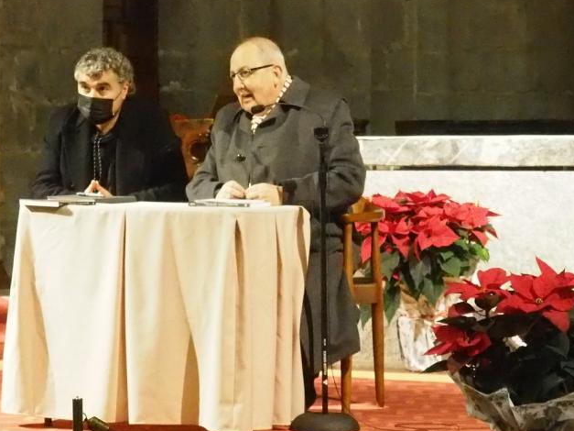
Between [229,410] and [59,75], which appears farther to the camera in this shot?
[59,75]

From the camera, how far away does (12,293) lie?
10.3 m

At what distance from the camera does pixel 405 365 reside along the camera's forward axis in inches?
507

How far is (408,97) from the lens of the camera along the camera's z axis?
75.0ft

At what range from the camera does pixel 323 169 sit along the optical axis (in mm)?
9917

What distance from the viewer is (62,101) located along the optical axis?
2022cm

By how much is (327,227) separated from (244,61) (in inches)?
24.6

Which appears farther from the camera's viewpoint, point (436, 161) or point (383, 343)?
point (436, 161)

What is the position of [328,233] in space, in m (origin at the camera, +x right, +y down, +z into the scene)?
(0.14, 0.06, 10.69)

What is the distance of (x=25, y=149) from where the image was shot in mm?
19946

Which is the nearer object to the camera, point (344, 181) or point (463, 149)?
point (344, 181)

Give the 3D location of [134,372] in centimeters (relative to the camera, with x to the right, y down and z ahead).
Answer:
(-46, 48, 977)

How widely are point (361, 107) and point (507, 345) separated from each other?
14342 mm

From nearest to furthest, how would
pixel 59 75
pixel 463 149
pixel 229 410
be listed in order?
pixel 229 410, pixel 463 149, pixel 59 75

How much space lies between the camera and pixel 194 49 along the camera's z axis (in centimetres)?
2150

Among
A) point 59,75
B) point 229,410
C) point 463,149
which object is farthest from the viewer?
point 59,75

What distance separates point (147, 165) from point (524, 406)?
4.11 m

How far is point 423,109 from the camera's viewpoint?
22997 mm

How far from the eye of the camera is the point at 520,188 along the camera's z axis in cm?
1290

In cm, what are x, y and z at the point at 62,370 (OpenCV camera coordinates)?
(-70, 49, 1008)

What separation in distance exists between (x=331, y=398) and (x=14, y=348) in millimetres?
1678

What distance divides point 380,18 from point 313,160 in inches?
473

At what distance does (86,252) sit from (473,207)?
283 cm
